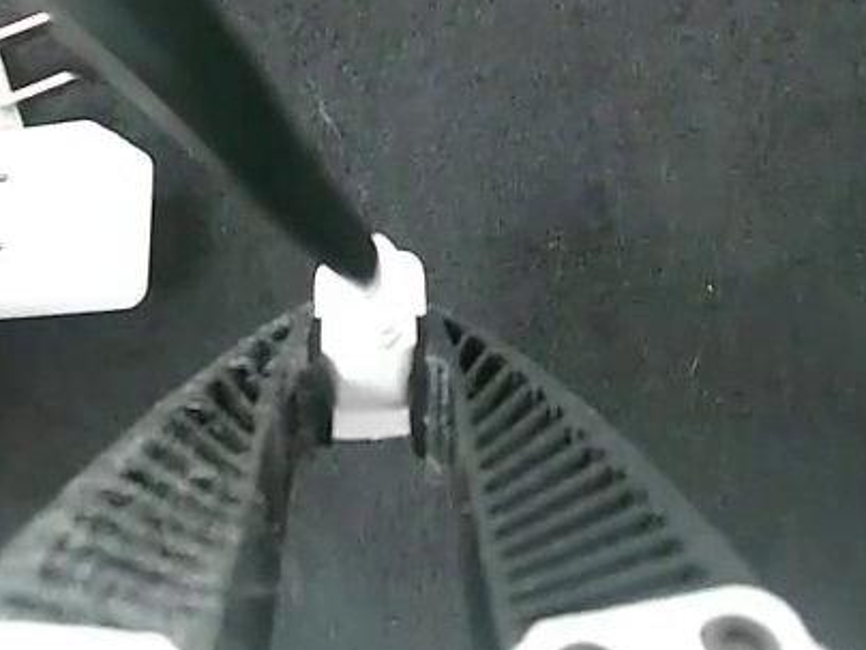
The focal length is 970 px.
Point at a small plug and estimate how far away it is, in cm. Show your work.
Position in the image: (367, 303)
Opposite edges: (320, 337), (416, 337)
Apparent size = 416 - 320 = 96 px
Real size ~ 1.2 cm
Distance from the camera = focal length * real size / apparent size = 970 * 1.2 / 96 = 12.1 cm
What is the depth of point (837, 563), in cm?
17.4
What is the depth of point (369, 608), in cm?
17.0
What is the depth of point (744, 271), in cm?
18.7
